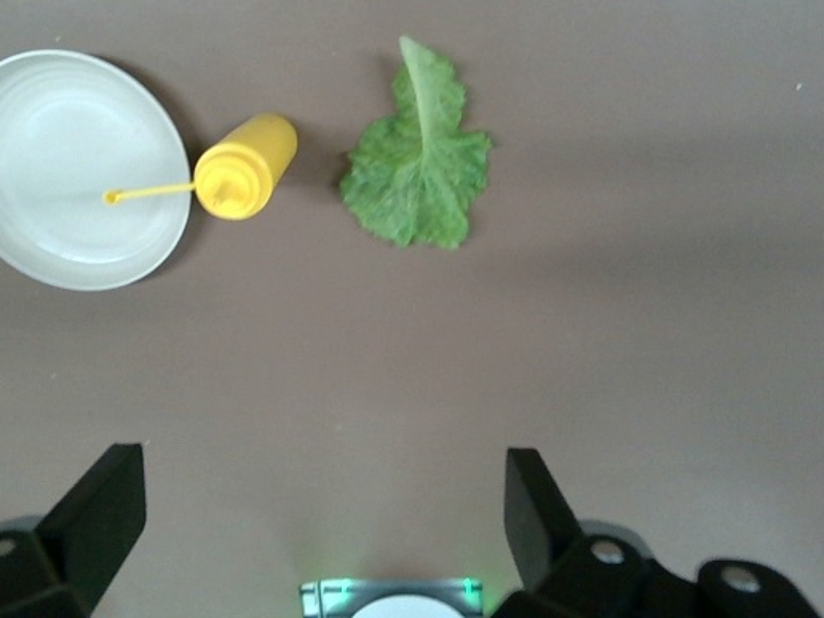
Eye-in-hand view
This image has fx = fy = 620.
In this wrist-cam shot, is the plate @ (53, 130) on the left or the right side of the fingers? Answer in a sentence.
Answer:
Relative to the gripper, the plate @ (53, 130) is on the left.
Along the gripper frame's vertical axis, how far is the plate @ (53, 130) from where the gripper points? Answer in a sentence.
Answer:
The TCP, moving up or down in gripper coordinates to center on the plate @ (53, 130), needs to go 10.8 centimeters up.
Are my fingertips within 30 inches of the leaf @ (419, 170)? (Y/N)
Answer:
Y
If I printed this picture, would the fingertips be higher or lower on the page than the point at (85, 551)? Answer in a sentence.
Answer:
In the picture, the fingertips appear higher than the point at (85, 551).
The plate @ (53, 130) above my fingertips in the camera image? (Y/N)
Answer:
Y.
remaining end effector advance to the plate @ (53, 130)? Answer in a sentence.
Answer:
Counting only the direction the gripper points, the plate @ (53, 130) is ahead of the jaw tips by 35.8 centimeters.
